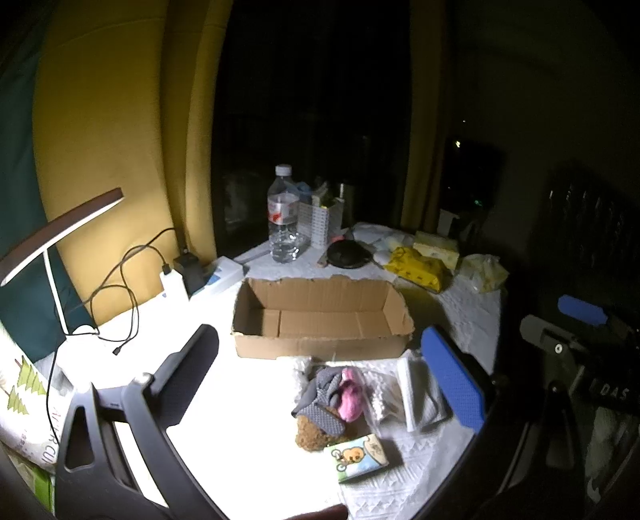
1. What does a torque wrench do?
It tightens a fastener to a set torque.
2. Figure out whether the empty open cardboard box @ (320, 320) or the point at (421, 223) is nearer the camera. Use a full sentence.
Looking at the point at (421, 223) and the empty open cardboard box @ (320, 320), what sits nearer the lens is the empty open cardboard box @ (320, 320).
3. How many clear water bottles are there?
There is one clear water bottle.
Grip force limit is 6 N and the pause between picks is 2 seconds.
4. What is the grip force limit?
6 N
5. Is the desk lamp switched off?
No, it's lit.
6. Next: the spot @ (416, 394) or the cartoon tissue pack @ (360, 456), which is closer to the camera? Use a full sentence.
Between the spot @ (416, 394) and the cartoon tissue pack @ (360, 456), the one more in the foreground is the cartoon tissue pack.
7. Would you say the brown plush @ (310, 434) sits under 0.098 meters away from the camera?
No.
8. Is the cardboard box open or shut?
The cardboard box is open.
